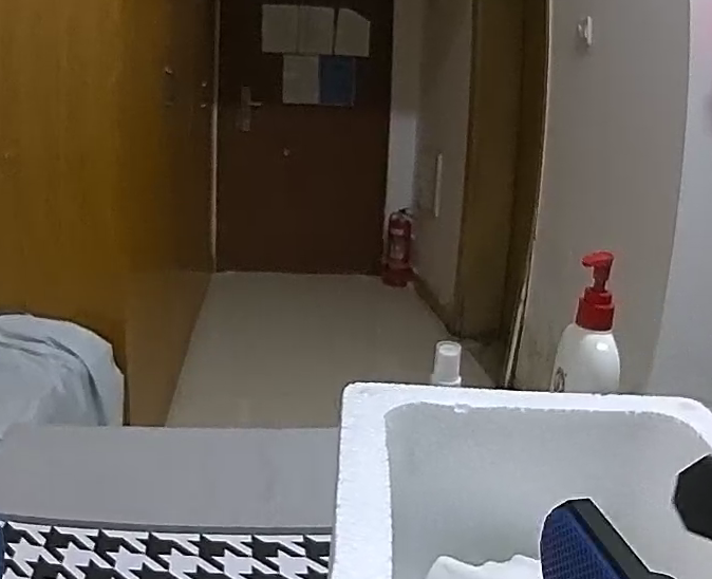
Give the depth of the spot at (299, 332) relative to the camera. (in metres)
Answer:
Somewhere near 3.005m.
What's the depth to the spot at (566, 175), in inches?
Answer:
Its depth is about 77.5in.
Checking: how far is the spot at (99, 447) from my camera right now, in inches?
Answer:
Approximately 20.2in.
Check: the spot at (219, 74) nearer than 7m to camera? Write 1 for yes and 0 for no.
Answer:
1
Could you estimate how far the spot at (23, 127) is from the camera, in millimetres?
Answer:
1245mm.
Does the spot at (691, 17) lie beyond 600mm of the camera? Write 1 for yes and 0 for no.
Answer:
1
